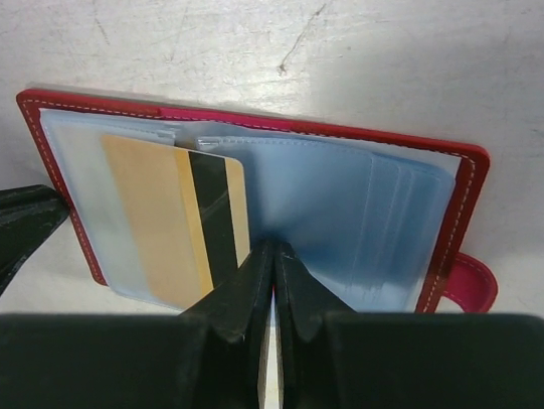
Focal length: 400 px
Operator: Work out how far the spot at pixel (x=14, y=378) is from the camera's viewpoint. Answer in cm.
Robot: 3.1
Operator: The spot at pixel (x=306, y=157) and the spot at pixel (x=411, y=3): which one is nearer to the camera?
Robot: spot at pixel (x=411, y=3)
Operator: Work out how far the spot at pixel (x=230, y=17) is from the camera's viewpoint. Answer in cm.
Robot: 10.8
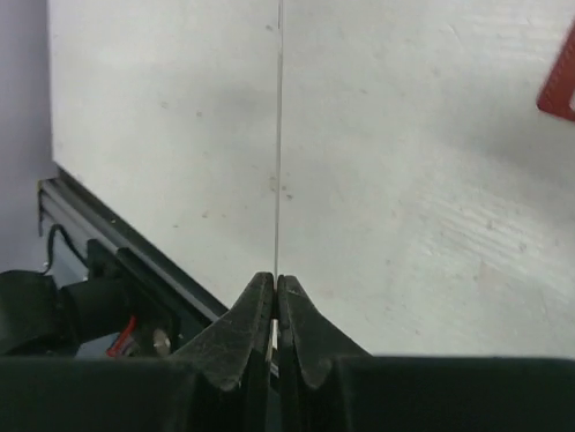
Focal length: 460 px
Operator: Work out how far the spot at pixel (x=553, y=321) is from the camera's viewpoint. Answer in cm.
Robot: 19.3
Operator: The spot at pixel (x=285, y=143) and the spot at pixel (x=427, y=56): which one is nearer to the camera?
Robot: spot at pixel (x=427, y=56)
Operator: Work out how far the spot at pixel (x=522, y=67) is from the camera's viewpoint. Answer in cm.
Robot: 18.9
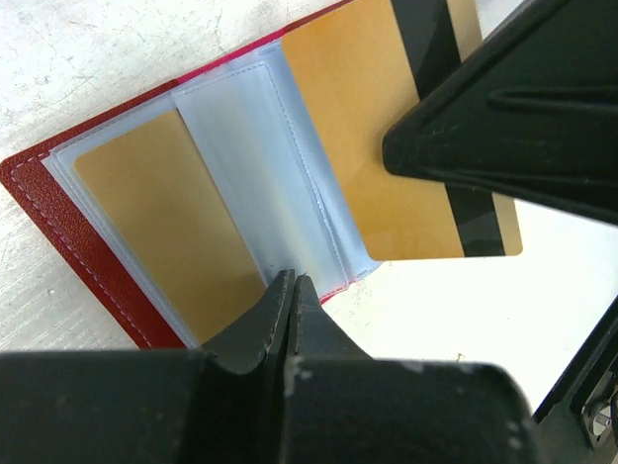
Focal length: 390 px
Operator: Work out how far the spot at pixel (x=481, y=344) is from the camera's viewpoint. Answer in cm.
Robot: 23.4
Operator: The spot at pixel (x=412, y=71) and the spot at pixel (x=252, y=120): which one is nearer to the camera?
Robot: spot at pixel (x=412, y=71)
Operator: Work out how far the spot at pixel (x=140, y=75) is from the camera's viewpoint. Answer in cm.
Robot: 12.2
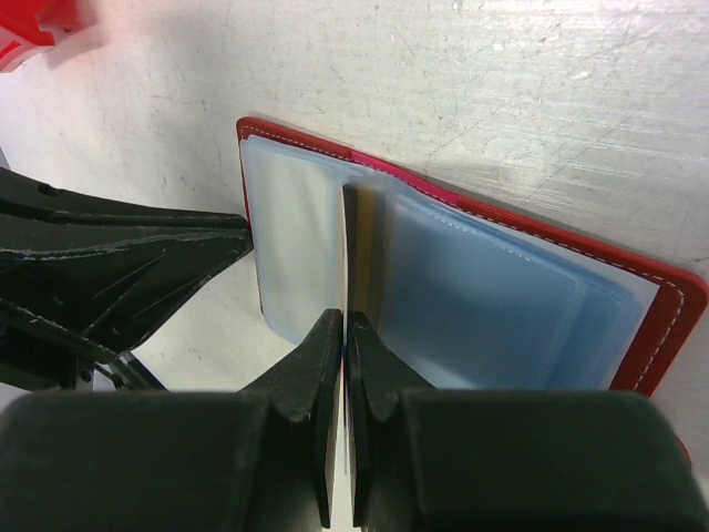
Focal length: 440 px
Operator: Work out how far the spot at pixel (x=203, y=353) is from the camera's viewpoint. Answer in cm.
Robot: 33.4
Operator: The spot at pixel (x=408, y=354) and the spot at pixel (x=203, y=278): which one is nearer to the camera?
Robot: spot at pixel (x=408, y=354)
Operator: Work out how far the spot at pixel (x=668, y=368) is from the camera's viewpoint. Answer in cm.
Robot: 9.9
